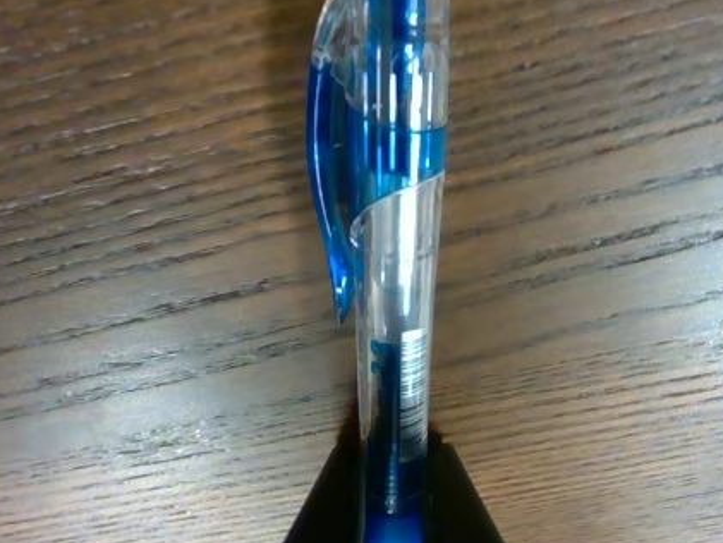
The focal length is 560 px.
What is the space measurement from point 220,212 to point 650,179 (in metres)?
0.058

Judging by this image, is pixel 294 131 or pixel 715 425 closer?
pixel 294 131

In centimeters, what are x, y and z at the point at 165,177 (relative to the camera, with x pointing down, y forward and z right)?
(-1.2, 7.5, -2.6)

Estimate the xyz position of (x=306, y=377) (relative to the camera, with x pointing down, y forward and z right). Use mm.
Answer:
(17, 91, -9)

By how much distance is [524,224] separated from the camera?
0.251ft

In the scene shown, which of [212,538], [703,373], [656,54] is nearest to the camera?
[656,54]

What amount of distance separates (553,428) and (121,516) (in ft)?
0.270

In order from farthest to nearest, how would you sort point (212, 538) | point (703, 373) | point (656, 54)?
point (212, 538) > point (703, 373) > point (656, 54)

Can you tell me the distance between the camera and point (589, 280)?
81mm

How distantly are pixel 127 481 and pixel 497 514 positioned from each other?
6.9 centimetres

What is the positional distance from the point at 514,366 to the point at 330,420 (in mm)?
32

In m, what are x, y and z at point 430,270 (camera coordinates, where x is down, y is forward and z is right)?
(0.000, 0.071, 0.009)

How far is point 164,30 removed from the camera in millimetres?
67

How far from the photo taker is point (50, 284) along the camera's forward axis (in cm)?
8.4

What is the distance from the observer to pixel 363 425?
83 mm

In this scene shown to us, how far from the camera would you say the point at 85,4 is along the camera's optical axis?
6.6cm

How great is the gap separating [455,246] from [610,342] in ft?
0.102

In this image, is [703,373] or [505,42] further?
[703,373]

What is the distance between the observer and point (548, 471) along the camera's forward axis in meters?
0.100

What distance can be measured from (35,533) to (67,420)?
32mm

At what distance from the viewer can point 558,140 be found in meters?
0.071

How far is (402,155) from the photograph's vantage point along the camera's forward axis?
2.42 inches
